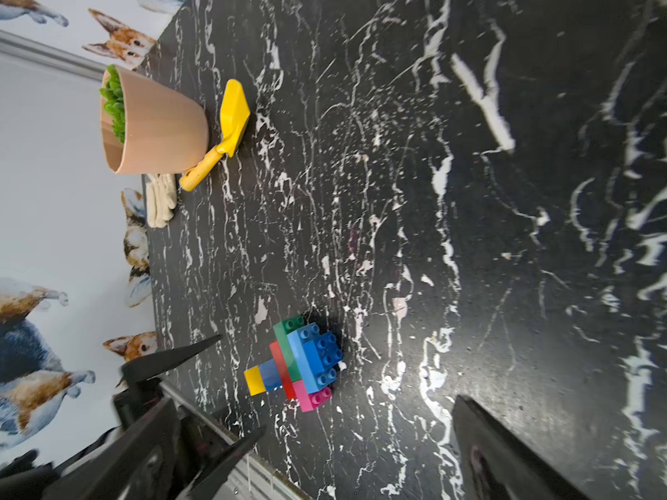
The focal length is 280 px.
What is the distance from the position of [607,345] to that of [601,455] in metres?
0.066

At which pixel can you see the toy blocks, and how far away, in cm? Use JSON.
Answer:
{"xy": [297, 364], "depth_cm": 29.9}

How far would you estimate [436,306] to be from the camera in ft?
0.780

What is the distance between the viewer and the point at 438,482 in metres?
0.248

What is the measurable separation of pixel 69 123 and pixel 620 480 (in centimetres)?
101.1

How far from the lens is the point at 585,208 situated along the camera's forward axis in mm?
178

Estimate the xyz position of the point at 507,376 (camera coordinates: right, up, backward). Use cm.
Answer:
(12.6, -8.6, -20.9)

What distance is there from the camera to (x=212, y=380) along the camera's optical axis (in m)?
0.508

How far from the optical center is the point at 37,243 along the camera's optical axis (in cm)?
59.4

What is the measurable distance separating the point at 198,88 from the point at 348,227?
382 millimetres

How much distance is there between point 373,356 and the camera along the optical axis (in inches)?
11.06

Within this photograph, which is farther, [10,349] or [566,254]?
[10,349]

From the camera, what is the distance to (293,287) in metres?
0.348

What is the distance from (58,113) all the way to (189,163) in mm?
478

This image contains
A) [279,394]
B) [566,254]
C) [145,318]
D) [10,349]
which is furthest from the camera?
[145,318]

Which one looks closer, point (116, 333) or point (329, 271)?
point (329, 271)

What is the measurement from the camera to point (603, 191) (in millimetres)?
173

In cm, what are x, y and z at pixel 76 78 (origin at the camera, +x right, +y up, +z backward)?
(-61.9, 38.3, -64.0)
